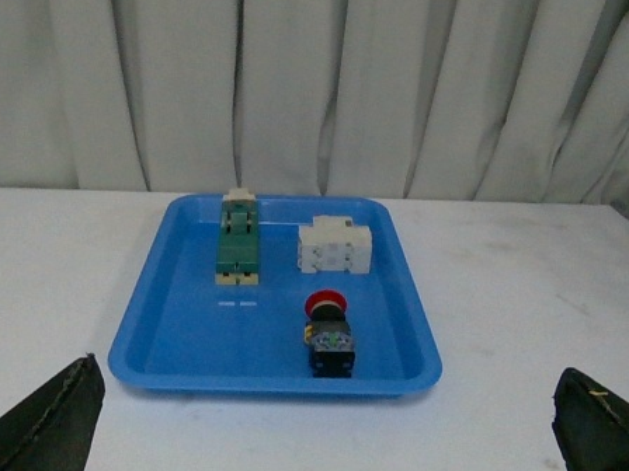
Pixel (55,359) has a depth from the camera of 466 millimeters.
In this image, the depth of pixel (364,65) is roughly 665 millimeters.
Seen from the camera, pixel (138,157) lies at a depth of 729 millimeters.
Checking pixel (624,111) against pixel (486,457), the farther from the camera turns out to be pixel (624,111).
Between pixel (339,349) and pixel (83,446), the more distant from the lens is pixel (339,349).
